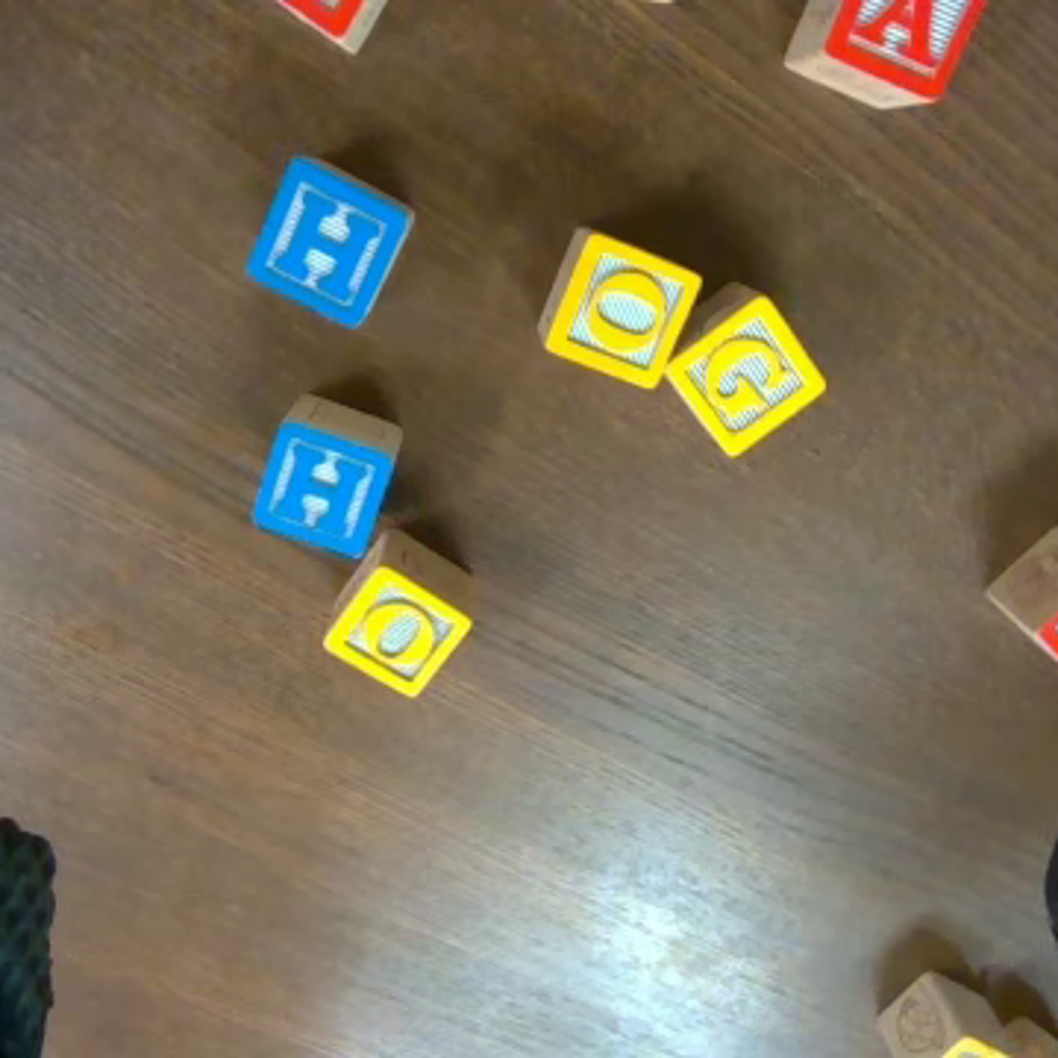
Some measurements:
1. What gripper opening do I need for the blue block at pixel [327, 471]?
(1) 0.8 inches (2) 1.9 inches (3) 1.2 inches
(3)
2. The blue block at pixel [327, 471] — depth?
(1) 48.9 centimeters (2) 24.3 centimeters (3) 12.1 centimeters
(2)
